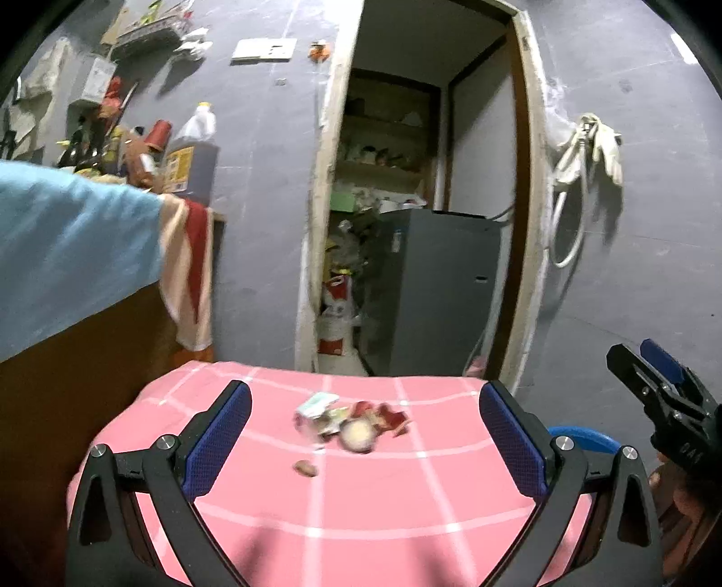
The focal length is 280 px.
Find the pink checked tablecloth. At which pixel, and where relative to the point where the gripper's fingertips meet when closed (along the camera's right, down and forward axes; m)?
(342, 510), offset (-0.016, 0.130, 0.045)

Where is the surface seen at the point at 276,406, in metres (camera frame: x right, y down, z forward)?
(-0.102, 0.120, 0.300)

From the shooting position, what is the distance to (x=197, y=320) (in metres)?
0.47

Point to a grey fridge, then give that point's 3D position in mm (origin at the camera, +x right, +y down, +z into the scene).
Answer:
(432, 289), at (291, -62, 1130)

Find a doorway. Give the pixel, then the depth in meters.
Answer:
[423, 211], 1.037 meters

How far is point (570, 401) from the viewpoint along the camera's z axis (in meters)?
0.69

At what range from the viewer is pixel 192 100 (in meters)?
0.49

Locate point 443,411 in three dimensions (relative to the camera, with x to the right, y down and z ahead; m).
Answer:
(0.105, 0.141, 0.334)

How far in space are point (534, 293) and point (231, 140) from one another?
1014 millimetres

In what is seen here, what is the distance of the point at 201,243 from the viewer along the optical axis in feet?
1.43

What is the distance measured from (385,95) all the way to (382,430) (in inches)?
89.61

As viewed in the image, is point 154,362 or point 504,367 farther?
point 504,367

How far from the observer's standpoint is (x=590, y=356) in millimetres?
644

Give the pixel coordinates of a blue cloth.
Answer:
(67, 252)

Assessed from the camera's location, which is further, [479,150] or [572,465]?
[479,150]

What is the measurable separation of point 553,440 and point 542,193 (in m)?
0.95

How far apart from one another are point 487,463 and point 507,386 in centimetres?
79.6

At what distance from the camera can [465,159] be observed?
1.51 meters

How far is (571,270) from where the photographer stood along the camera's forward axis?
2.455ft

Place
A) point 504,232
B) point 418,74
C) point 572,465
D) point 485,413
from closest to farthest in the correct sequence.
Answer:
point 572,465, point 485,413, point 504,232, point 418,74

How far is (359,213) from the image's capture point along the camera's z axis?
67.85 inches
